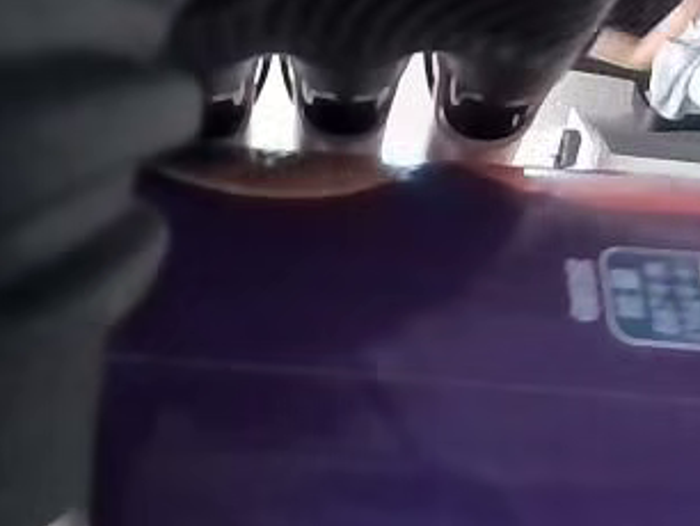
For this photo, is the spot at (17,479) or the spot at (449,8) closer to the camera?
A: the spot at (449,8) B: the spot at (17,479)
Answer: B
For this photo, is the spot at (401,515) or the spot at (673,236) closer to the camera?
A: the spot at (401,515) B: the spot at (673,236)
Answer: A
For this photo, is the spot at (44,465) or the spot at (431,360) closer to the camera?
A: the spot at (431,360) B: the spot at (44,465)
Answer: B
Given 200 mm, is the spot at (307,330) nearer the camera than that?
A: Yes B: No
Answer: A
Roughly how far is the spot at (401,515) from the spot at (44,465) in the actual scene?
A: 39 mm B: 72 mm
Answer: A
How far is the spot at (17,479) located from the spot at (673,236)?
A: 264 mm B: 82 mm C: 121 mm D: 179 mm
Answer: B
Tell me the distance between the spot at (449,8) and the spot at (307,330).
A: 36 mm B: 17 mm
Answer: A
